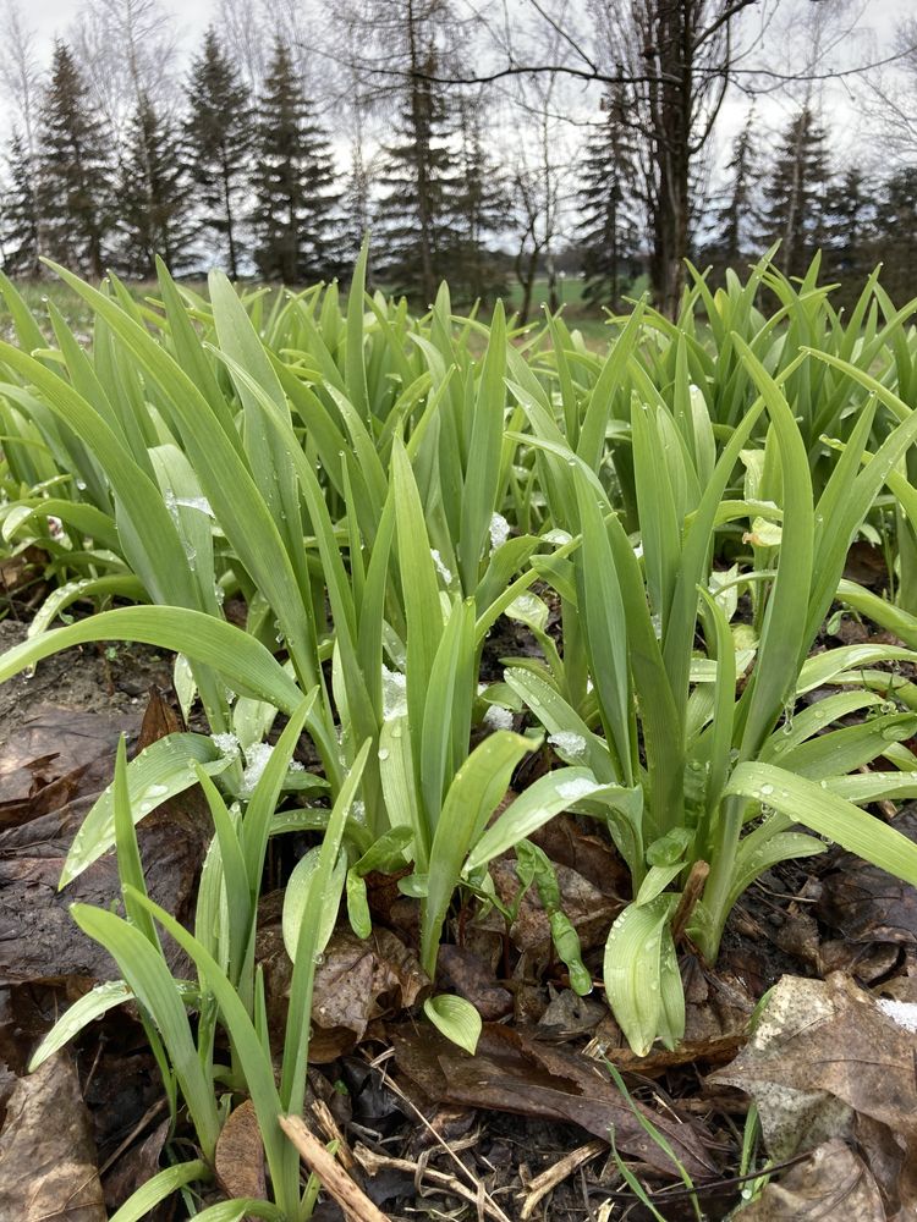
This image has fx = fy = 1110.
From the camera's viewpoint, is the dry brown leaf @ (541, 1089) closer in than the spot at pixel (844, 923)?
Yes
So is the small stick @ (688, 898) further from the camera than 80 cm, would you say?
No
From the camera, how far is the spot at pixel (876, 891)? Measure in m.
Approximately 0.435 m.
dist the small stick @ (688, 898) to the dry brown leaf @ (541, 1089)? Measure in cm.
About 8.0 cm, straight-line.
